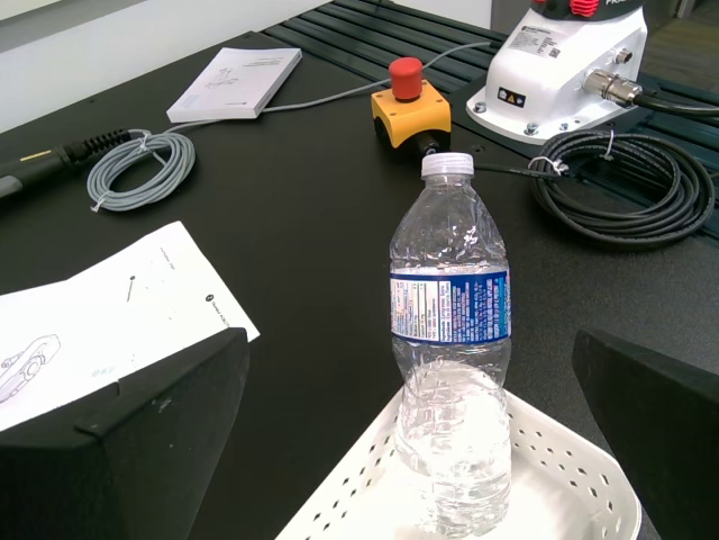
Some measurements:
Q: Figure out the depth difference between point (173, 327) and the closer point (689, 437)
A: 33.1 centimeters, approximately.
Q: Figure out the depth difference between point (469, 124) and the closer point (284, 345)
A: 17.2 centimeters, approximately.
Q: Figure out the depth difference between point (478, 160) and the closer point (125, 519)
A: 43.9 centimeters, approximately.
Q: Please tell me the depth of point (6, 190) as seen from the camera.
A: Point (6, 190) sits about 55.7 centimeters away.
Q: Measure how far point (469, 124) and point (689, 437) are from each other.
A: approx 52.7 centimeters
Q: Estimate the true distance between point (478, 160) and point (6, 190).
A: About 59.4 centimeters apart.
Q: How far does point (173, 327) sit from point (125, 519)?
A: Around 37.0 centimeters.
